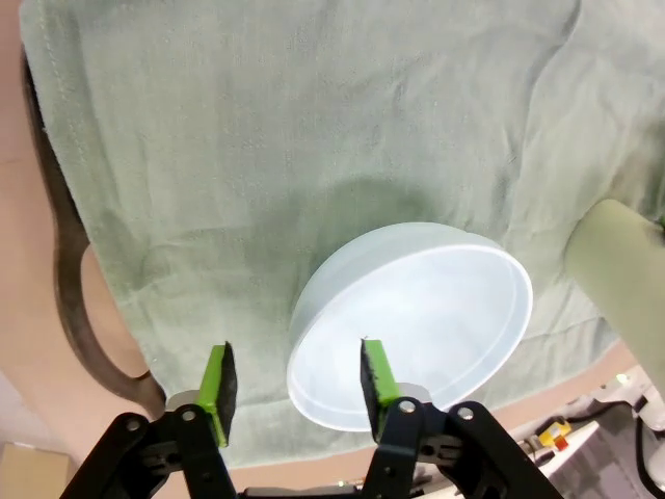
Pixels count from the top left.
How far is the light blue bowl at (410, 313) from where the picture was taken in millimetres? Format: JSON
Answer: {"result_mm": 184}
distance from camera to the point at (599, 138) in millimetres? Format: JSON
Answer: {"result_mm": 175}
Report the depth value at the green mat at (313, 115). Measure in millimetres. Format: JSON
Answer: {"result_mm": 140}
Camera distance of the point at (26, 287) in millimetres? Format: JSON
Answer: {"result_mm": 150}
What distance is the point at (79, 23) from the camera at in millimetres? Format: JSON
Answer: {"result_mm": 86}
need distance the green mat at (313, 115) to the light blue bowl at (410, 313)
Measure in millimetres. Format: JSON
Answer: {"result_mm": 105}
